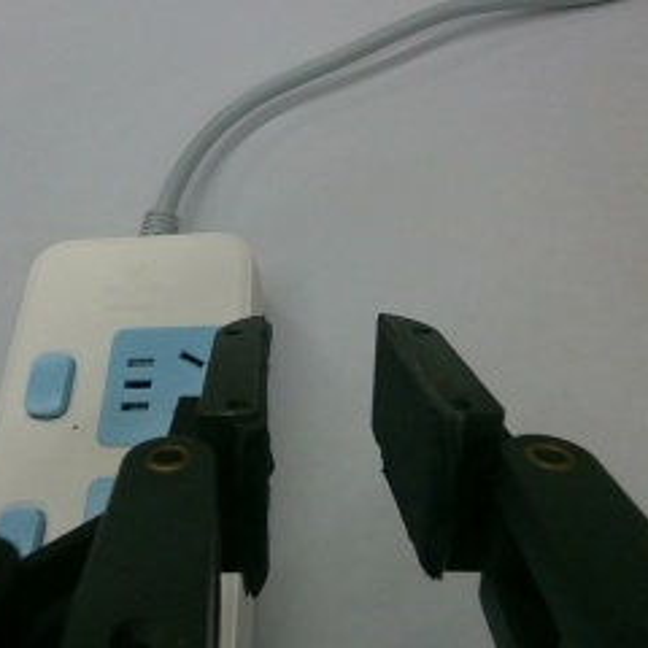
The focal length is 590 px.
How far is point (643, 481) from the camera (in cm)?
16.0
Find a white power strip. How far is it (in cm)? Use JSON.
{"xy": [133, 295], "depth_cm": 17.2}
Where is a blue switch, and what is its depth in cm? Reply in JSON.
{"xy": [55, 365], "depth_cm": 16.2}
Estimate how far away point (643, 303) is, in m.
0.184
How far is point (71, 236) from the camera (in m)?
0.224
